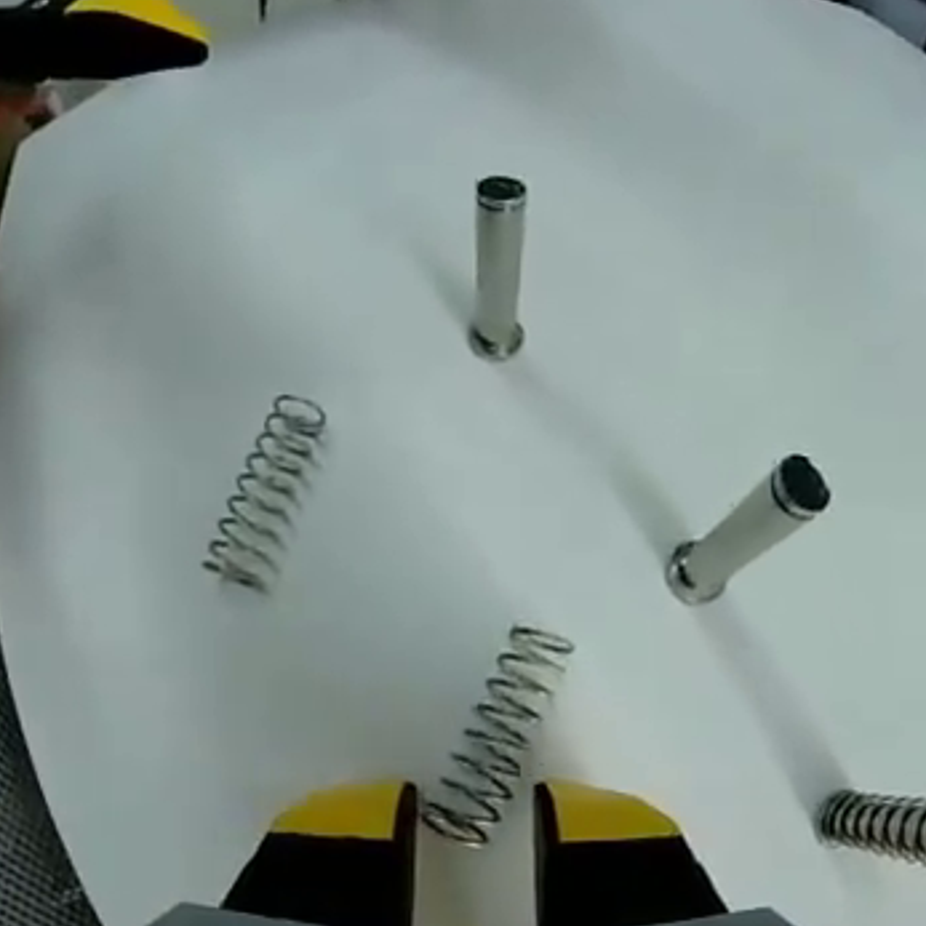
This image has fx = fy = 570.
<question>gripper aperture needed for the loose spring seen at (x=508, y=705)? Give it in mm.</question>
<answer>16 millimetres</answer>
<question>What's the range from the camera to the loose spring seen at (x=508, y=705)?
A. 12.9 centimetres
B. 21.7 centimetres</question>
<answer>A</answer>
